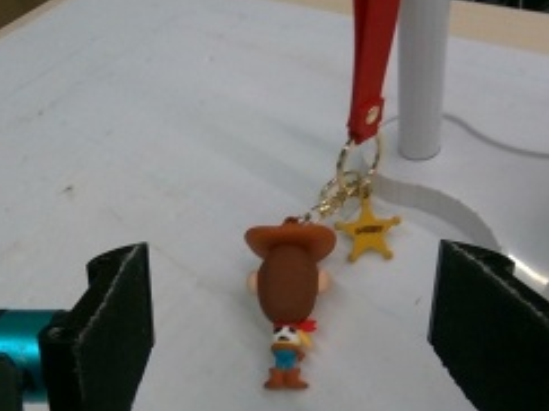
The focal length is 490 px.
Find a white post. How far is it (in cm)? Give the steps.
Position in the image: (412, 111)
Edge pixels: (399, 72), (444, 75)
Span in the image = sqrt((444 - 399)^2 + (75 - 72)^2) = 45 px
Real span ≈ 1.9 cm
Depth = focal length * real span / span in the image = 490 * 1.9 / 45 = 20.7 cm
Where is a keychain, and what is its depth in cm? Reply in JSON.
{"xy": [292, 245], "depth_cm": 21.1}
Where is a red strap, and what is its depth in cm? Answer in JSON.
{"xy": [382, 21], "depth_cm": 17.7}
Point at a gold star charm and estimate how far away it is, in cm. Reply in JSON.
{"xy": [367, 231], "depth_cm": 23.1}
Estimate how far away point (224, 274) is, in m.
0.244
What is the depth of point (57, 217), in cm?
30.2
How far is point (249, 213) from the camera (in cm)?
26.6
